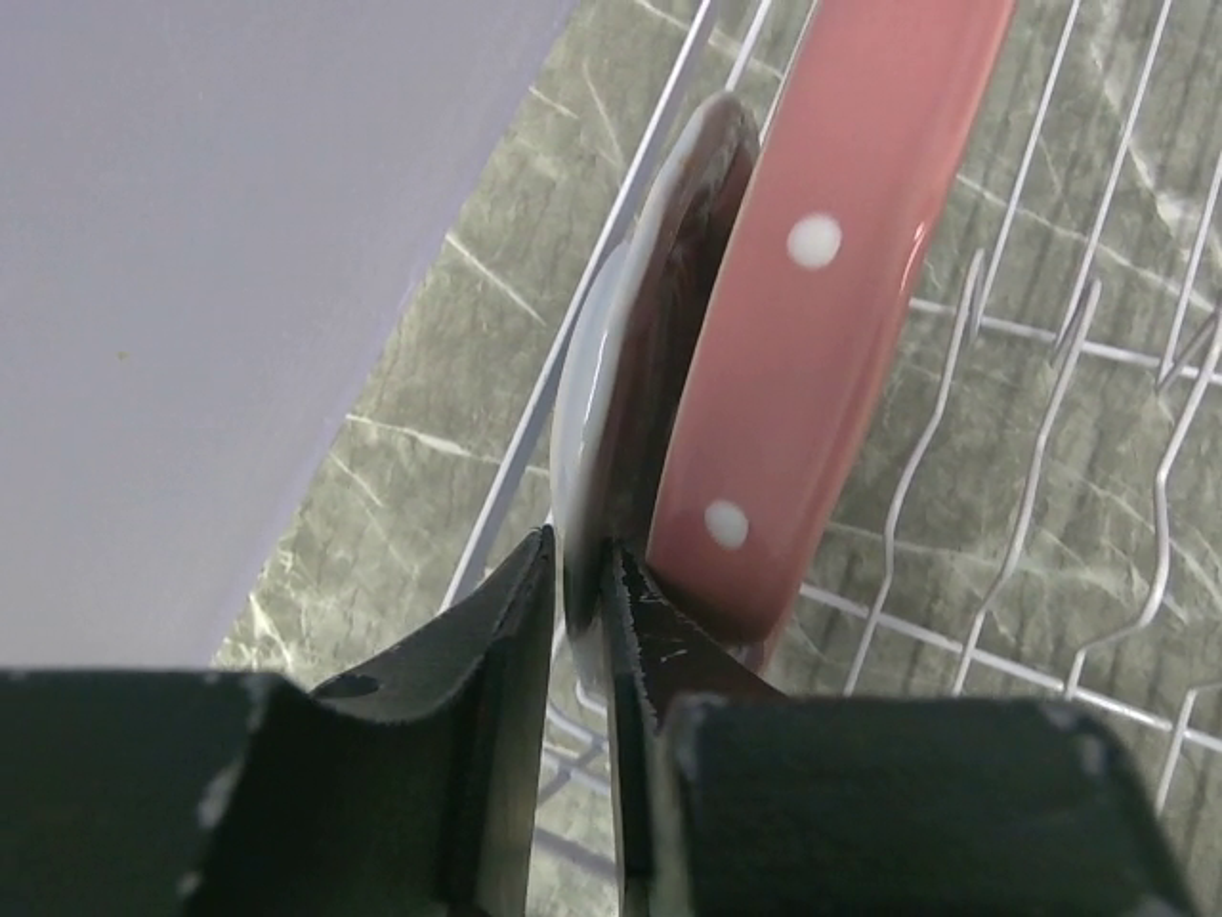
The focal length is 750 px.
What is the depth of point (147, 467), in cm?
25.2
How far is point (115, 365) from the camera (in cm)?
22.9
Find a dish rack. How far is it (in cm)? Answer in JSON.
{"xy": [1121, 352], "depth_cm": 24.5}
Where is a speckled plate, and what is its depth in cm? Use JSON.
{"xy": [642, 316], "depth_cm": 13.6}
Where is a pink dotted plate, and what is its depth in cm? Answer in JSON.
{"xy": [888, 75], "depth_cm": 9.3}
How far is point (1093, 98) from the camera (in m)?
0.290
